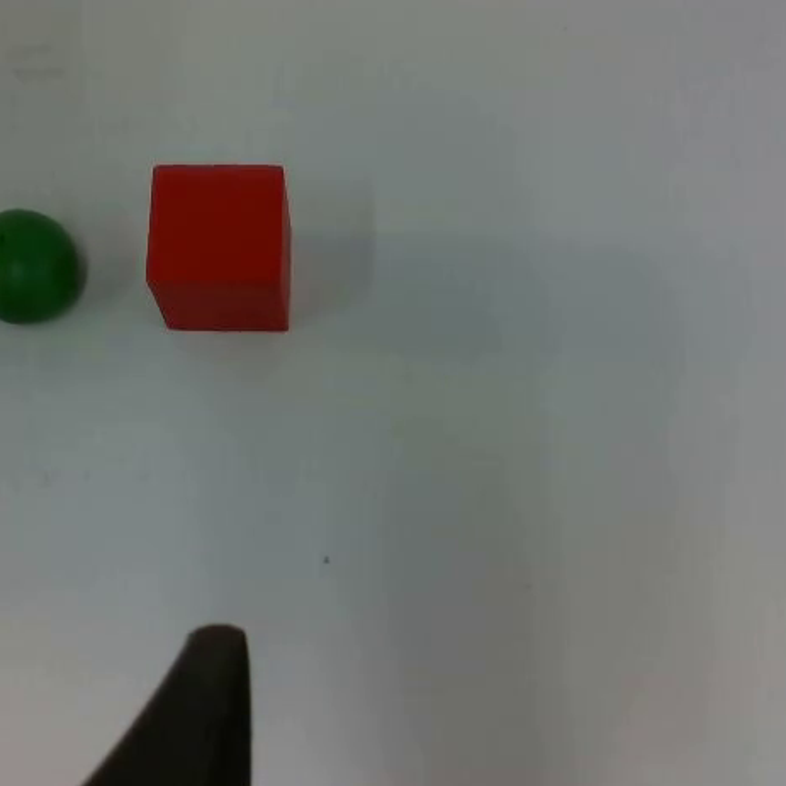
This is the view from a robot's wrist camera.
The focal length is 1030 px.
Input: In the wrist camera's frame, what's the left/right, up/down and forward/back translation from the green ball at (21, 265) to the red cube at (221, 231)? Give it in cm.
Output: right: 7.5 centimeters / up: 0.9 centimeters / back: 1.9 centimeters
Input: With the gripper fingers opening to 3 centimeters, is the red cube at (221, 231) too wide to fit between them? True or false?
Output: true
